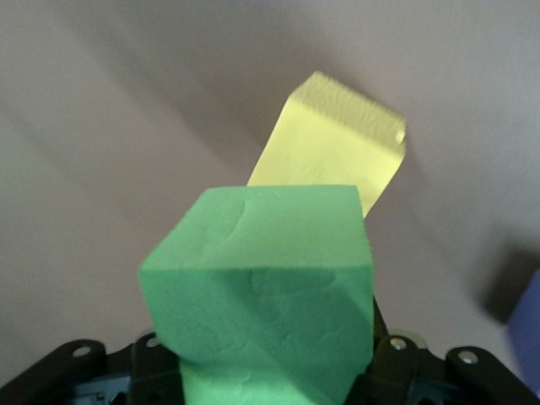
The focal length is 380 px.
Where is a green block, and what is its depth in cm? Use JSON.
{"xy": [258, 284], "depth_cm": 9.2}
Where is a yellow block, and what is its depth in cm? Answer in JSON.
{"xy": [333, 136], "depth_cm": 16.7}
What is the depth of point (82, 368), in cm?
9.9
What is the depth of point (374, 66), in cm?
20.8
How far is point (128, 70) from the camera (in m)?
0.241
